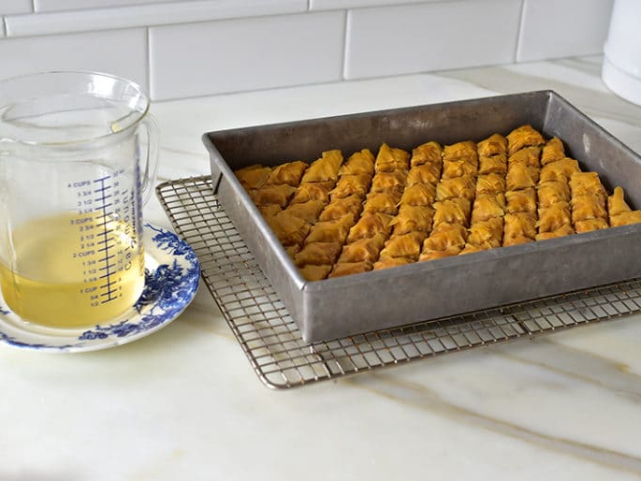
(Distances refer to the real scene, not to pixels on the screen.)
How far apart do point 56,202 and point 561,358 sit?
50 cm

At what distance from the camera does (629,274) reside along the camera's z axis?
94cm

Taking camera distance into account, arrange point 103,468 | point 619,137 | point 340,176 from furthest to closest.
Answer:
point 619,137
point 340,176
point 103,468

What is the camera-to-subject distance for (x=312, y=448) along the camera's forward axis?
0.77 metres

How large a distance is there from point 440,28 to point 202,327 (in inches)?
29.5

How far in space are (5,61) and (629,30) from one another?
0.91 metres

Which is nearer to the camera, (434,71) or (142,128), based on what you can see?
(142,128)

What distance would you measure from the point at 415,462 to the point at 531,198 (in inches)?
15.6

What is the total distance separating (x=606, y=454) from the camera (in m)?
0.78

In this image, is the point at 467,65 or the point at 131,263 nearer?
the point at 131,263

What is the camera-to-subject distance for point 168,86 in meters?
1.33

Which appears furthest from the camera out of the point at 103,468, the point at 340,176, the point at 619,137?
the point at 619,137

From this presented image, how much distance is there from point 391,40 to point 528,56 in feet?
0.90

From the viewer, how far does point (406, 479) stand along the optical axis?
0.75 meters

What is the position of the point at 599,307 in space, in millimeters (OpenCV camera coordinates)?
(290, 69, 946)

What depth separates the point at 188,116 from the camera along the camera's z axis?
1.31 m

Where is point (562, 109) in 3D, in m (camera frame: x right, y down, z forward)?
(0.31, -0.17, 1.17)

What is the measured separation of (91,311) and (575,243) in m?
0.46

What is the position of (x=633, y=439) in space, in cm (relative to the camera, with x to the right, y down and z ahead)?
(28, 18, 80)

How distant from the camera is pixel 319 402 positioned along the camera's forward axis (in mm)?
823

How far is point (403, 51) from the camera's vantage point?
4.74 ft

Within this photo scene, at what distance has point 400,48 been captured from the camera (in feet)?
4.72

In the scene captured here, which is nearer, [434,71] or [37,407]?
[37,407]
